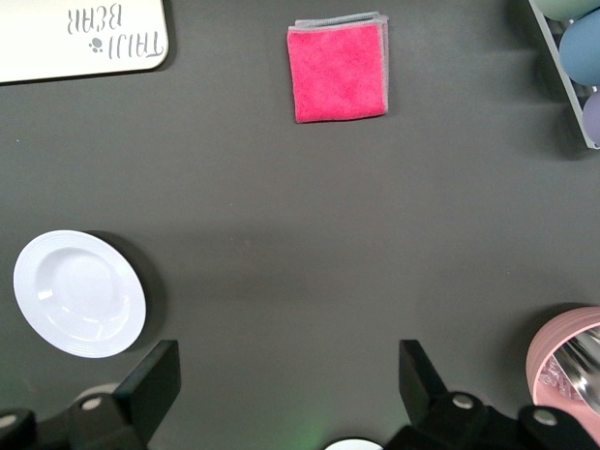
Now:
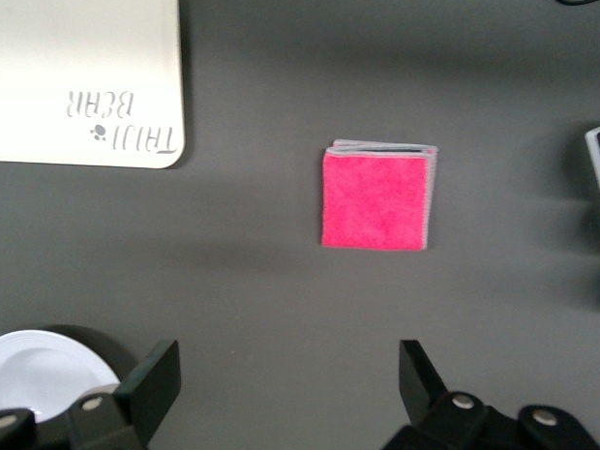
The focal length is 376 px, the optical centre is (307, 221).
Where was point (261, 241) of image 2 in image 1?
[244, 127]
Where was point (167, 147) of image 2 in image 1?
[155, 50]
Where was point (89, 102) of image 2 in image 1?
[85, 18]
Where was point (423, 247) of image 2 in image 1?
[385, 109]
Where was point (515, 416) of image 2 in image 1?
on the gripper
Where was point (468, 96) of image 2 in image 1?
out of view
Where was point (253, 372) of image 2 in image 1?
[250, 255]
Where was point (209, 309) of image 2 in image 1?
[206, 198]
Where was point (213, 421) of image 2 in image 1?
[221, 308]
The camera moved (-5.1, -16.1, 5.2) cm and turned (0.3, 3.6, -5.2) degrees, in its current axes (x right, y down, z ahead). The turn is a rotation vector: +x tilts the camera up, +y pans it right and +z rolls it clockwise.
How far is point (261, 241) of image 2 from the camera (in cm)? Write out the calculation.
In image 1: (244, 127)
Lens distortion: small
Without the rotation = (244, 127) rotated by (-0.3, -3.6, 5.2) degrees = (228, 122)
Parallax in y = 122 - 241 = -119 px
Pixels from centre = 122 - 221 = -99 px
Depth = (focal length * move down - pixels from centre * move ahead) / parallax = (376 * (-16.1) - (-99) * 5.2) / (-119) = (-6053.6 - (-514.8)) / (-119) = -5538.8 / (-119) = 46.5 cm
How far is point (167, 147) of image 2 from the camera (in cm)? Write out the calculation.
In image 1: (155, 50)
Lens distortion: small
Without the rotation = (155, 50) rotated by (-0.3, -3.6, 5.2) degrees = (144, 33)
Parallax in y = 33 - 147 = -114 px
Pixels from centre = 33 - 221 = -188 px
Depth = (focal length * move down - pixels from centre * move ahead) / parallax = (376 * (-16.1) - (-188) * 5.2) / (-114) = (-6053.6 - (-977.6)) / (-114) = -5076 / (-114) = 44.5 cm
